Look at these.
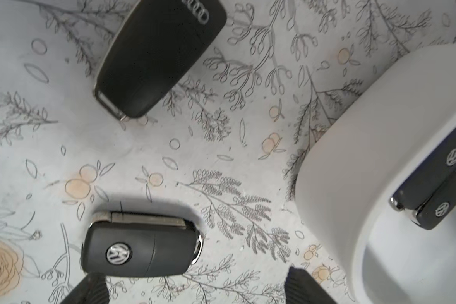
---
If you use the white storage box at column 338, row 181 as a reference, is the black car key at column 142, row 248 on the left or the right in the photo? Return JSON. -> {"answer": "left"}
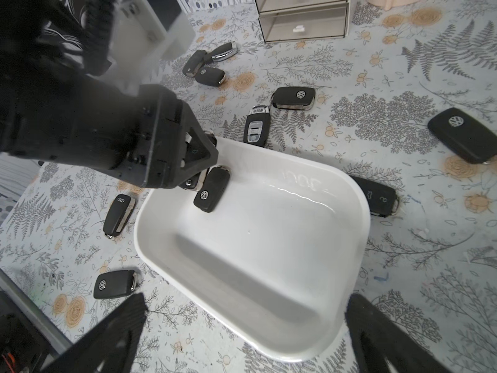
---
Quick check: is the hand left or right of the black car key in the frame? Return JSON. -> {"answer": "left"}
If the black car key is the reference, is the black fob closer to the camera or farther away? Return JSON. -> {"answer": "farther"}
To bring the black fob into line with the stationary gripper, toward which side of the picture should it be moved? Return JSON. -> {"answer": "left"}
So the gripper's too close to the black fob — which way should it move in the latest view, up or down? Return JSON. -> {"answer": "down"}
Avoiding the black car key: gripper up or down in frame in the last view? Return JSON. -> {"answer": "down"}
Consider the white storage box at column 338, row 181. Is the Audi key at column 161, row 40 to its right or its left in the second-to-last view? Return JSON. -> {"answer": "left"}
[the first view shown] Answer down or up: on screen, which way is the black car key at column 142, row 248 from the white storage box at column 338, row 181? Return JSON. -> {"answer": "down"}
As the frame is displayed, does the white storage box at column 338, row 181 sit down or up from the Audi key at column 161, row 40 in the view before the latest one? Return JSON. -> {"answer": "down"}
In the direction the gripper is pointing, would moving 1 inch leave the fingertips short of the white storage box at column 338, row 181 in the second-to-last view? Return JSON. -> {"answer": true}
